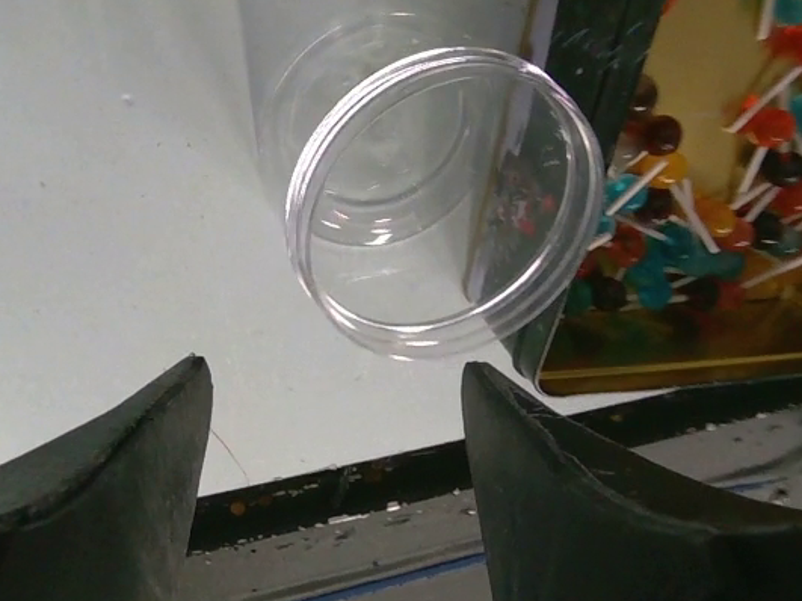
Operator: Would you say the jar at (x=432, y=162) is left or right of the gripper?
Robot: Right.
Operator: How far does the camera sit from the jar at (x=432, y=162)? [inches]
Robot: ~9 inches.
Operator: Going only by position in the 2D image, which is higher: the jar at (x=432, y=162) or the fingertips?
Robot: The jar at (x=432, y=162).
